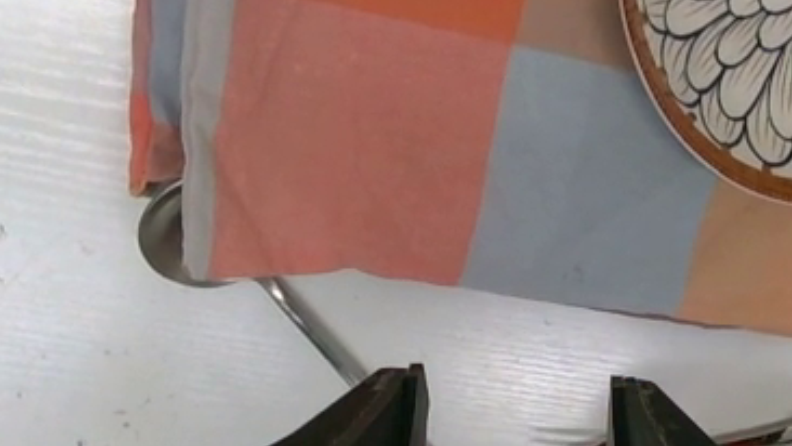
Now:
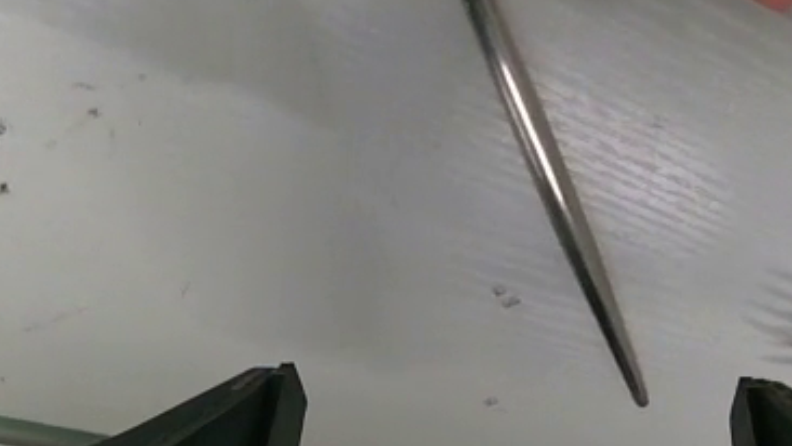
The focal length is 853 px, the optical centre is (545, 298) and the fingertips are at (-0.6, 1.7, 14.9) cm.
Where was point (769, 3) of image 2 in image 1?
[446, 283]
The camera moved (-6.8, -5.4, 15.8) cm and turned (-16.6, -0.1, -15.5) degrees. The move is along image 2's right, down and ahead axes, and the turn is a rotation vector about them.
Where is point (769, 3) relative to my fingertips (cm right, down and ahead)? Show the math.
In image 1: (446, 283)
Lens distortion: small
Without the rotation = (446, 283) rotated by (16.6, 0.1, 15.5) degrees = (485, 3)
Parallax in x = 485 - 769 = -284 px
Pixels from centre = 485 - 545 = -60 px
Depth = (focal length * move right - pixels from centre * move ahead) / parallax = (853 * (-6.8) - (-60) * 15.8) / (-284) = (-5800.4 - (-948)) / (-284) = -4852.4 / (-284) = 17.1 cm
Right of the camera = (x - centre x) * depth / focal length = (769 - 545) * 17.1 / 853 = 4.5 cm
Down from the camera = (y - centre y) * depth / focal length = (3 - 298) * 17.1 / 853 = -5.9 cm
From the fingertips = (right, down, depth) - fingertips = (4.5, -5.9, 17.1) - (-0.6, 1.7, 14.9) = (5.1, -7.6, 2.2) cm
Would the fingertips close on that exact spot? no
